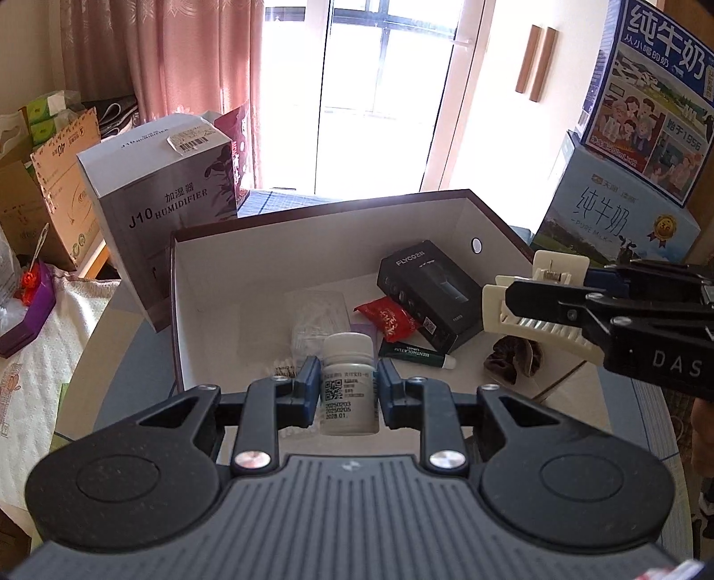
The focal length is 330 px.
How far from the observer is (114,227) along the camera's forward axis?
0.223m

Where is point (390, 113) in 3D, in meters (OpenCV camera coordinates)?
(0.188, -0.802, 1.412)

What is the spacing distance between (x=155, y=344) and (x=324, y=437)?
21.0 cm

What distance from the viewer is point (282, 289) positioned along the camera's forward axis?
380mm

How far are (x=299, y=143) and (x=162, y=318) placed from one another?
137.1 centimetres

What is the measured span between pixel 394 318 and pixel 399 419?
0.250 metres

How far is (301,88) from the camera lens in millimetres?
1293

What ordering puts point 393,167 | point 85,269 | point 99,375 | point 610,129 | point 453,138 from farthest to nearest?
point 393,167, point 453,138, point 85,269, point 610,129, point 99,375

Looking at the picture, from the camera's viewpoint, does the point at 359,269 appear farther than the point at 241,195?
No

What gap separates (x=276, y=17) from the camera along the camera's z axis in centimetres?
105.0

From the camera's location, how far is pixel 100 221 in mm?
238

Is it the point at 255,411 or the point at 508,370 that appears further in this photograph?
the point at 508,370

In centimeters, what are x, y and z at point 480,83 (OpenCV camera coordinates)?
(50.3, -77.5, 104.5)

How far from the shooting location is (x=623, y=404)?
31.5 cm

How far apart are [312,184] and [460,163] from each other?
751 millimetres

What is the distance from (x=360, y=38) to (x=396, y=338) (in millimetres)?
1385

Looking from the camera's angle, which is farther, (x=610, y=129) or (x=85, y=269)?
(x=85, y=269)

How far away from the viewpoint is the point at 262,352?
13.04 inches

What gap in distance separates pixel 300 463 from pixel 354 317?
1.049 ft

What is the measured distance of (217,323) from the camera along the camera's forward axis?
1.132 ft

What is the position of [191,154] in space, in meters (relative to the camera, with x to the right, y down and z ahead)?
(-0.138, -0.112, 0.250)

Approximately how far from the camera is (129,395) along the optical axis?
27.3 centimetres

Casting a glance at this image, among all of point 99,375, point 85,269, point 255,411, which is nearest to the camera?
point 255,411
